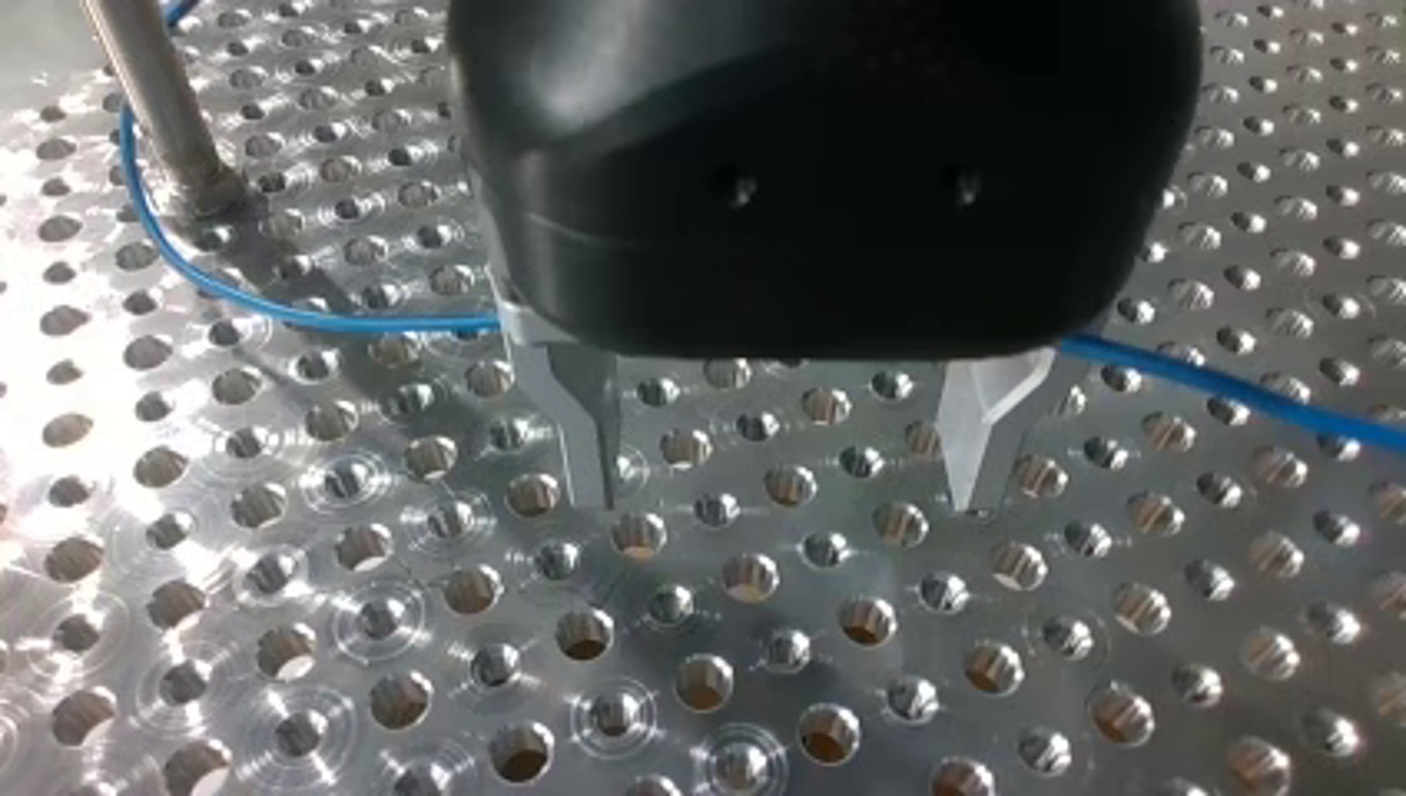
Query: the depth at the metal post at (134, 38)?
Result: 18.4 cm
